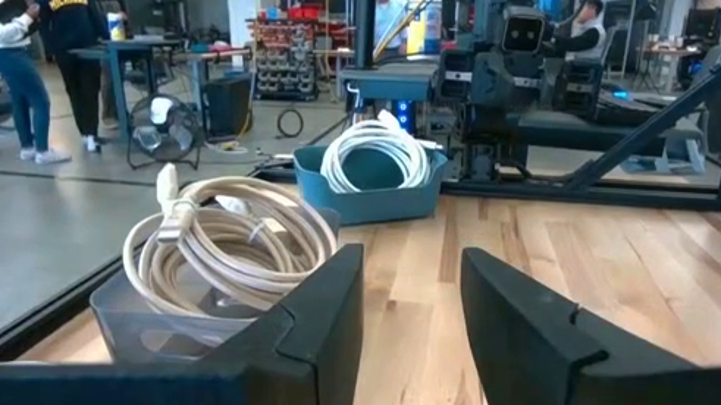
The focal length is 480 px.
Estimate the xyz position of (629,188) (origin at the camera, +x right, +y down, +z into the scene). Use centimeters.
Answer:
(40.8, -2.1, 70.9)

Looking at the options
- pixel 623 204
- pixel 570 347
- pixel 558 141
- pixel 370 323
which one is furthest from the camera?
pixel 558 141

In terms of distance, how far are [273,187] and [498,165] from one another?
43.4 centimetres

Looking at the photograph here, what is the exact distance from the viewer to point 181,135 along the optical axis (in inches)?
133.57

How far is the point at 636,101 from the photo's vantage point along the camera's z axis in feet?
3.358

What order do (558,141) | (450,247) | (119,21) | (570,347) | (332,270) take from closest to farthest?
(570,347)
(332,270)
(450,247)
(558,141)
(119,21)

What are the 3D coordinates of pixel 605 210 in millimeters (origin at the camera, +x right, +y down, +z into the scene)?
(349, 11, 669)

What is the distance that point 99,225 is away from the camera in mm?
2370

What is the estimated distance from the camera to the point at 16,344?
40.2 centimetres

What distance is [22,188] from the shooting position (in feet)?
9.311

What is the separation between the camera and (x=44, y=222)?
2399mm

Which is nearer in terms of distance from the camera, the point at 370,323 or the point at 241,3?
the point at 370,323

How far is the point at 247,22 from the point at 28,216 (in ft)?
8.938

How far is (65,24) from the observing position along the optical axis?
10.065ft

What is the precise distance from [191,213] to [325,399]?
0.307 metres

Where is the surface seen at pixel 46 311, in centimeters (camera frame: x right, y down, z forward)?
(-28.0, 9.7, 43.0)

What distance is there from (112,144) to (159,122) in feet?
1.870

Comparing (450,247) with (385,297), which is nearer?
(385,297)

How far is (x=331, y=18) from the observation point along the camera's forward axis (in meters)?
4.462

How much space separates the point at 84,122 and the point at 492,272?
3937mm

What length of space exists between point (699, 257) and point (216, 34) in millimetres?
4495

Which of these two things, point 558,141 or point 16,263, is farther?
point 16,263

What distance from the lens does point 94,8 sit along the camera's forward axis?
3.118m
